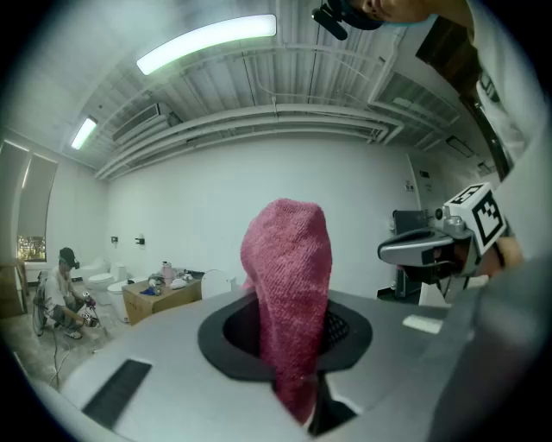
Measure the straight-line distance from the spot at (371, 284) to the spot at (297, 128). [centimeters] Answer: Around 217 cm.
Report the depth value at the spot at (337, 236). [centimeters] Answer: About 142 cm from the camera.
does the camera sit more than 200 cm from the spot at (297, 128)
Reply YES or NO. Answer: NO
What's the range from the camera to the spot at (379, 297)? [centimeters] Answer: The depth is 124 cm.
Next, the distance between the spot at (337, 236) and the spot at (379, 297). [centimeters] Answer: 100 cm or so.
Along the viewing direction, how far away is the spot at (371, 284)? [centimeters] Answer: That's 131 cm.
